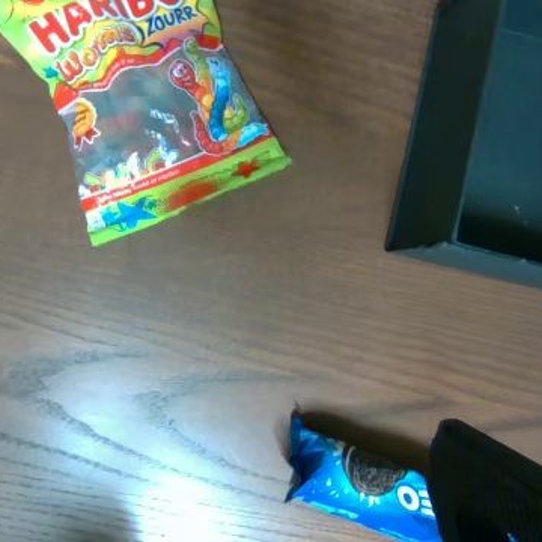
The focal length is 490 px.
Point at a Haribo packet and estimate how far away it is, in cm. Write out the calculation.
Pixel: (173, 142)
Edge pixels: (60, 117), (221, 45)
Size in the image = √((221 - 60)² + (117 - 45)²) = 176 px
True size ≈ 11.6 cm
Distance from the camera = focal length × true size / size in the image = 490 × 11.6 / 176 = 32.3 cm
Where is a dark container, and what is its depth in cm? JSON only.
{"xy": [538, 194], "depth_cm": 34.7}
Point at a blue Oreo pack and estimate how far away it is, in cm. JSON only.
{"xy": [348, 482], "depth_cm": 30.1}
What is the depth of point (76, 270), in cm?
33.7
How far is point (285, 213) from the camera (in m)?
0.344
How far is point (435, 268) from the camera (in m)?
0.347
